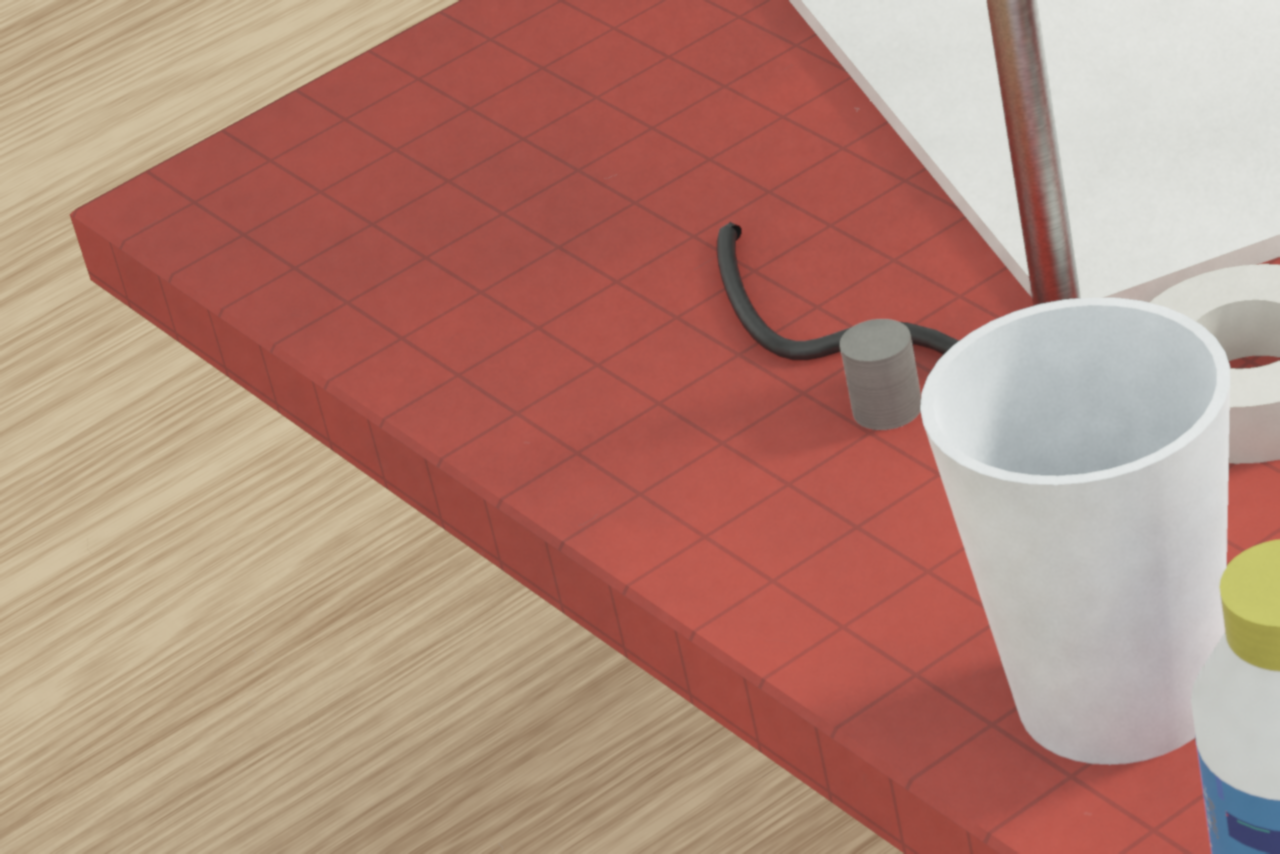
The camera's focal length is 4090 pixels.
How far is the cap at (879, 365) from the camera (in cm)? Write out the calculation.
Real span ~ 3.0 cm
Edges: (871, 320), (891, 428)
Apparent span = sqrt((891 - 871)**2 + (428 - 320)**2) = 110 px
Depth = focal length * real span / apparent span = 4090 * 3.0 / 110 = 111.5 cm
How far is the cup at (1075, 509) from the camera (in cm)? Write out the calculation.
Real span ~ 11.4 cm
Edges: (1075, 299), (1075, 759)
Apparent span = 759 - 299 = 460 px
Depth = focal length * real span / apparent span = 4090 * 11.4 / 460 = 101.4 cm
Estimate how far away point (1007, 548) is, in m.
0.966
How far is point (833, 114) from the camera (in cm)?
127.1
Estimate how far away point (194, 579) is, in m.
2.206
